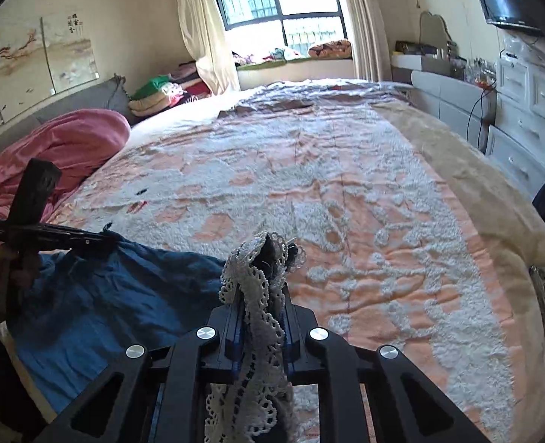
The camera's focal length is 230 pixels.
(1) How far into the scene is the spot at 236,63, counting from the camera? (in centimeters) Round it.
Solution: 240 centimeters
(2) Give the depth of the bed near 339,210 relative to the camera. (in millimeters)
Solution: 253 millimeters
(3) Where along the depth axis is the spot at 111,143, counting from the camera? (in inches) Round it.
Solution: 33 inches
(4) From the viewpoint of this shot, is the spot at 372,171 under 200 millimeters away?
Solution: No
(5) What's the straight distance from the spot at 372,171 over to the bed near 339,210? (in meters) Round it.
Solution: 0.11 meters
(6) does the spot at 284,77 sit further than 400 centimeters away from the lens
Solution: No
